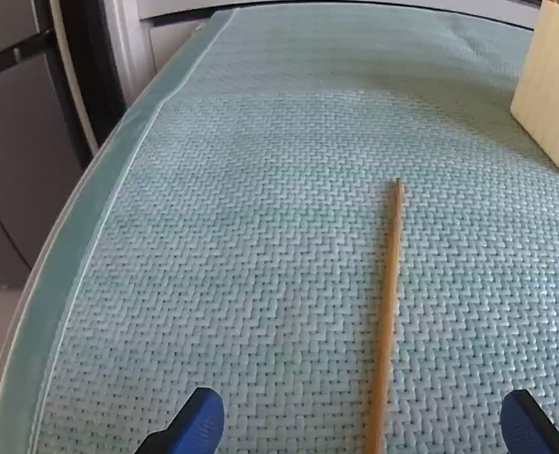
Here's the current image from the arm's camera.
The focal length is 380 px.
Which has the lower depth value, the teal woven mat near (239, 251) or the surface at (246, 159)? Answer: teal woven mat near (239, 251)
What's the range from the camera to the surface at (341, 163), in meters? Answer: 0.256
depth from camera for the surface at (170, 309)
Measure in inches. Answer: 7.2
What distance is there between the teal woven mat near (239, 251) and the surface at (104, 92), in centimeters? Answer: 67.2
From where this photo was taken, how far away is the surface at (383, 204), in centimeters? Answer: 22.6
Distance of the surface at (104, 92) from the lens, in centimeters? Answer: 70.1
